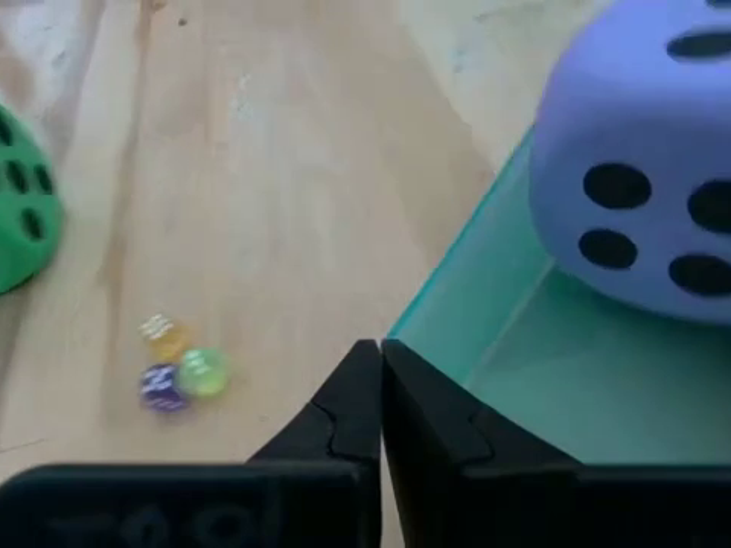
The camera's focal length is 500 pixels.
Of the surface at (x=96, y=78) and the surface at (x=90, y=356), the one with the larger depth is the surface at (x=96, y=78).
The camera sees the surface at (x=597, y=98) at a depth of 13.0 cm.
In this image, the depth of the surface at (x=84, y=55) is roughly 36.8 cm.
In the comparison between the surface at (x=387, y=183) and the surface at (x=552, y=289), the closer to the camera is the surface at (x=552, y=289).
